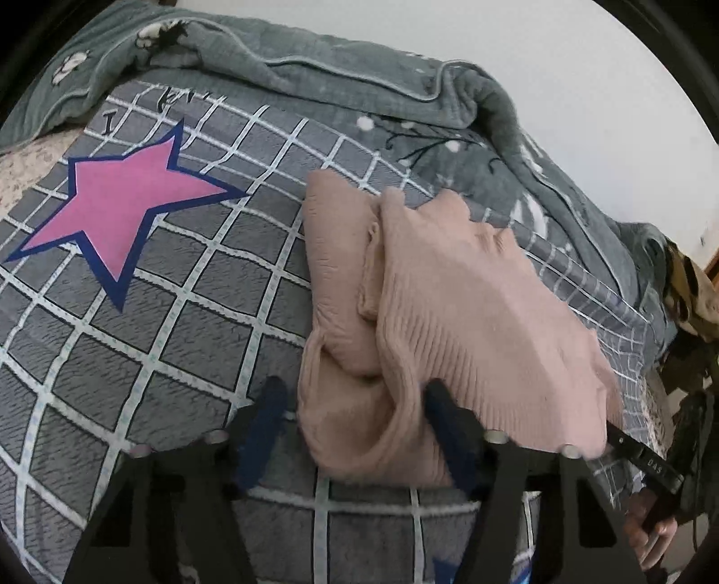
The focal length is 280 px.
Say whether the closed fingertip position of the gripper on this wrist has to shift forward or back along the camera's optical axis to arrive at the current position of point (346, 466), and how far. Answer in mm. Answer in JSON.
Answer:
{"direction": "back", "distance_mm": 37}

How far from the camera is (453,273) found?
157 mm

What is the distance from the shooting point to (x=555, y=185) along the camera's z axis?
33.5 centimetres

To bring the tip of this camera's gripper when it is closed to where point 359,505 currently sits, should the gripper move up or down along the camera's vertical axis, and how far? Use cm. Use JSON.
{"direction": "down", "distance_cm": 4.2}

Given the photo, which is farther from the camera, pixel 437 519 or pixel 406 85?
pixel 406 85

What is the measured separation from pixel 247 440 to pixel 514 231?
38.5cm

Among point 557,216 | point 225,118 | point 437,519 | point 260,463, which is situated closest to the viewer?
point 260,463

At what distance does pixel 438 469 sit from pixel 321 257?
118mm

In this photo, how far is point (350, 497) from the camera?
92 mm

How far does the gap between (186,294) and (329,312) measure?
71 mm

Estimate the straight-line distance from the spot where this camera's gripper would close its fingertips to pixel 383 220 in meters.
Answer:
0.098

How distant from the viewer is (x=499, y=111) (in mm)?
255

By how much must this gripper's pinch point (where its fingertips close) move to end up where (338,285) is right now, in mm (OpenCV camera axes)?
(-8, -49, 7)

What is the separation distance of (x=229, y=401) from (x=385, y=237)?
4.52 inches

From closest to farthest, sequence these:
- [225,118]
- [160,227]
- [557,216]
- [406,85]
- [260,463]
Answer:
1. [260,463]
2. [160,227]
3. [225,118]
4. [406,85]
5. [557,216]

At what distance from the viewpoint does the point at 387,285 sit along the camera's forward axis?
5.00 inches

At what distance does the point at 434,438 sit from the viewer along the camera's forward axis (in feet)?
0.321

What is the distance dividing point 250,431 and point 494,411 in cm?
10.4

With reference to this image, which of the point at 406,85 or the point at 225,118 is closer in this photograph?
the point at 225,118

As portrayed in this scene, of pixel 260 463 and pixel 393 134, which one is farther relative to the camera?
pixel 393 134

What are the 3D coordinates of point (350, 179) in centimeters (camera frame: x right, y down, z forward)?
(-0.4, -12.9, 24.7)

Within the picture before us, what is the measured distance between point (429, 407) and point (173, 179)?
0.210 m

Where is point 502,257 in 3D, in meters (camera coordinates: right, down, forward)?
(0.167, -0.063, 0.278)

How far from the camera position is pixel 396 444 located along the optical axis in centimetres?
9.2

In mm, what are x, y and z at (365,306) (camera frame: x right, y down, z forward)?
(5, -3, 130)

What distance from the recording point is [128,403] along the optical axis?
0.074m

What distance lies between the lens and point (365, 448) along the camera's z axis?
9.9 centimetres
